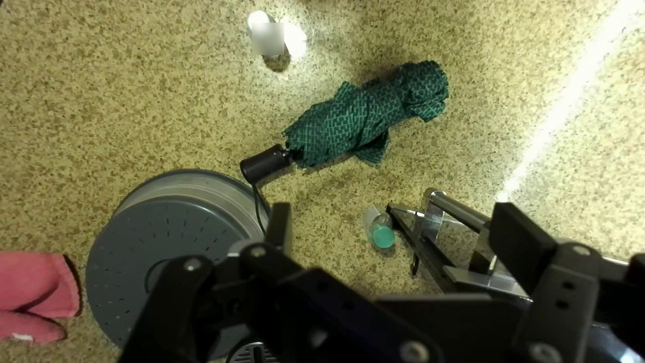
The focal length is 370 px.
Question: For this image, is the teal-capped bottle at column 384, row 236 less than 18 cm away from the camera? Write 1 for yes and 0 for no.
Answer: 0

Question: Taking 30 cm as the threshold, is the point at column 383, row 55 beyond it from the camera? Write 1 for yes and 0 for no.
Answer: 1

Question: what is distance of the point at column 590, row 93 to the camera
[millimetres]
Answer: 487 mm

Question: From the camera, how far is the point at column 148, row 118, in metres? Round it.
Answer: 0.50 m

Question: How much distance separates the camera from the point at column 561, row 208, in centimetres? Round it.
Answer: 50 cm

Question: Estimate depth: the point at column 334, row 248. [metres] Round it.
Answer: 0.52 m

